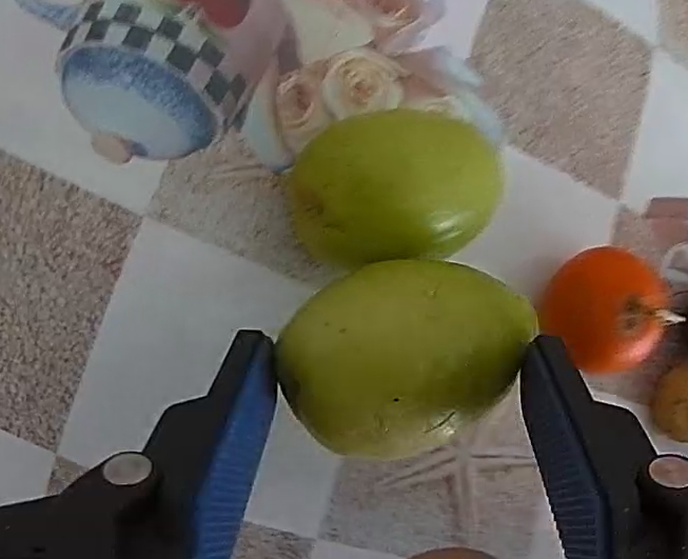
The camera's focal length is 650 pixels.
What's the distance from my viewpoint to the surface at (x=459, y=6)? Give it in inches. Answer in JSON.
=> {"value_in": 6.9}
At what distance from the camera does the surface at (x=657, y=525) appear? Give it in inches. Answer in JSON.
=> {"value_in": 2.8}
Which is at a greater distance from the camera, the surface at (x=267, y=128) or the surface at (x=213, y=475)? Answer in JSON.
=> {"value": "surface at (x=267, y=128)"}
